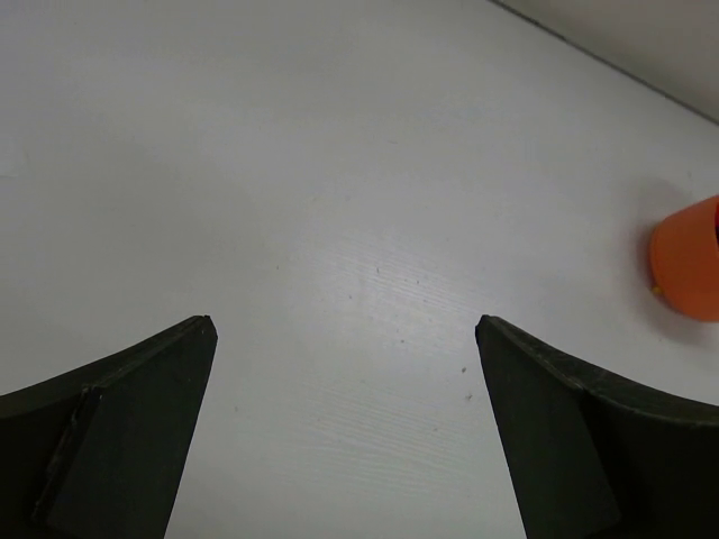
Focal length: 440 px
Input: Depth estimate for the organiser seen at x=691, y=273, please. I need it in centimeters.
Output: 50 cm
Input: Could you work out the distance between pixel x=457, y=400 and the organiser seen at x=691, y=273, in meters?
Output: 0.32 m
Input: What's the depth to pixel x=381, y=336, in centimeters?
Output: 42 cm
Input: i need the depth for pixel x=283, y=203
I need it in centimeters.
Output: 42 cm
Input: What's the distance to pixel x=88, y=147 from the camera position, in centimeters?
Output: 38 cm
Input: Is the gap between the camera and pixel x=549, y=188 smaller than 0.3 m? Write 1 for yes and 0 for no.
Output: 0
